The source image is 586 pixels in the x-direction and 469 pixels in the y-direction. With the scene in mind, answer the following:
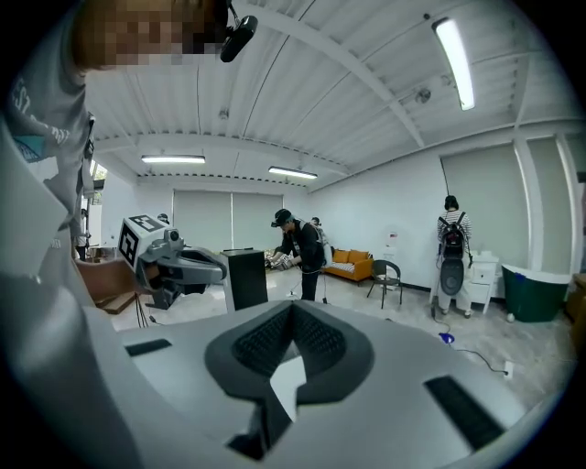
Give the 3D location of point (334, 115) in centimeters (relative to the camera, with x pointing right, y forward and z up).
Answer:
(54.6, 149.3, 159.6)

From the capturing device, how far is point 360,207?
312.1 centimetres

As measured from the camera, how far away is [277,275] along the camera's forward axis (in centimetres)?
366.2

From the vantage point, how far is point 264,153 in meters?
2.148

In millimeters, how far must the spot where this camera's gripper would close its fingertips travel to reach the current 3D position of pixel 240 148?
2475

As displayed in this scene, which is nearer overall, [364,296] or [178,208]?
[364,296]

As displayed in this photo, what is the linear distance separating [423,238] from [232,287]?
9.838 ft

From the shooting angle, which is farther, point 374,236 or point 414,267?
point 374,236

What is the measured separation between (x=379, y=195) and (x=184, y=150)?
3.973 meters

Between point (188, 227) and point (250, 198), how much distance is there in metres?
1.975

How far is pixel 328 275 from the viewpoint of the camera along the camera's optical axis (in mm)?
3443

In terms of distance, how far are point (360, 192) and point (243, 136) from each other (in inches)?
108.49

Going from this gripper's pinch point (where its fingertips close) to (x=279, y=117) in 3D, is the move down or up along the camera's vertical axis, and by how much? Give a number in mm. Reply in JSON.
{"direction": "up", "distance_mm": 1625}

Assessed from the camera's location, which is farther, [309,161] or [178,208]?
[178,208]

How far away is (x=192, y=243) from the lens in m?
3.333

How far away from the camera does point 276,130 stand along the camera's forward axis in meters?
1.808

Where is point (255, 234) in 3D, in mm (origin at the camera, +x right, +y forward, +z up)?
(-1197, 4162, -18)

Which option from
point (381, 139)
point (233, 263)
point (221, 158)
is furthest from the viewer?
point (221, 158)

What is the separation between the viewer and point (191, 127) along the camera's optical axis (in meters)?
1.426

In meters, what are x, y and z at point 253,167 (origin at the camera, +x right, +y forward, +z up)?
(-0.971, 3.042, 1.599)

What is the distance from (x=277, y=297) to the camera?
94.71 inches

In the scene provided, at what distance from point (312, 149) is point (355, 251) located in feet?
7.934

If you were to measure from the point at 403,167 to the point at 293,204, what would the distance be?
3.294m

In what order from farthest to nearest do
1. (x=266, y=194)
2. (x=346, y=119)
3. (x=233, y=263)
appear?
(x=266, y=194) → (x=346, y=119) → (x=233, y=263)

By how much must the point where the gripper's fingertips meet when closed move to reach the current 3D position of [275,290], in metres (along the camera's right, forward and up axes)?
(-0.376, 2.576, -1.092)

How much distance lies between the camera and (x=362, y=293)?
228.1 centimetres

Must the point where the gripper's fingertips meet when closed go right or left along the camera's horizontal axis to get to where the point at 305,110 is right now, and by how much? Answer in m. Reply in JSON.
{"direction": "right", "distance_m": 0.151}
